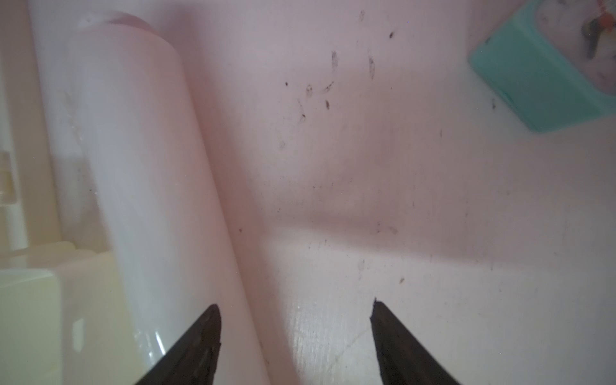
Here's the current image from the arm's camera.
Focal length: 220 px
1. Depth check: which is nearer the camera, the small teal box at column 539, row 73 or the point at column 404, row 331?
1: the small teal box at column 539, row 73
2: the point at column 404, row 331
2: the point at column 404, row 331
2. What depth would a depth sensor at the camera report for the point at column 425, row 203?
1: 5.4 inches
2: 8.6 inches
3: 13.6 inches
4: 21.7 inches
1: 5.4 inches
3. does the point at column 171, row 178 exceed 10 inches in distance from the camera
1: No
2: Yes
1: No
4. Not the pixel distance, the real one: how far is the small teal box at column 539, row 73 from the point at column 404, row 331?
1: 5.2 inches
2: 9.5 inches
3: 31.9 inches
4: 17.4 inches
1: 5.2 inches
5. how far is the point at column 171, row 178 from the point at column 537, row 220 in real life
1: 17.1 inches
2: 12.0 inches
3: 8.4 inches
4: 5.9 inches
3: 8.4 inches
6. Please report the distance between the lens and the point at column 297, row 47.
1: 5.6 inches
2: 3.1 inches
1: 5.6 inches
